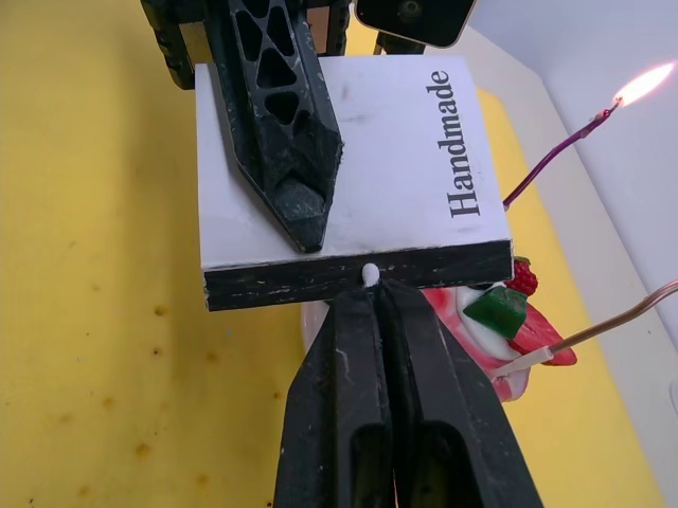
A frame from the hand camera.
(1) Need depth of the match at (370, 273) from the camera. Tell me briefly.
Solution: 0.108 meters from the camera.
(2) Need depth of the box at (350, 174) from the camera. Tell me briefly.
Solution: 0.113 meters from the camera.
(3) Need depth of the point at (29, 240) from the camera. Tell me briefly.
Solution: 0.161 meters from the camera.
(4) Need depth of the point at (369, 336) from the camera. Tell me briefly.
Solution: 0.075 meters from the camera.
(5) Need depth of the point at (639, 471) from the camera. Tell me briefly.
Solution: 0.328 meters from the camera.
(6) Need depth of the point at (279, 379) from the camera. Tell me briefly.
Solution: 0.192 meters from the camera.
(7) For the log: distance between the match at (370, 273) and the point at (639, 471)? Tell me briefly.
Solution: That's roughly 0.361 meters.
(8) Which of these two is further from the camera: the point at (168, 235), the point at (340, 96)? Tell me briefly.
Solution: The more distant is the point at (168, 235).
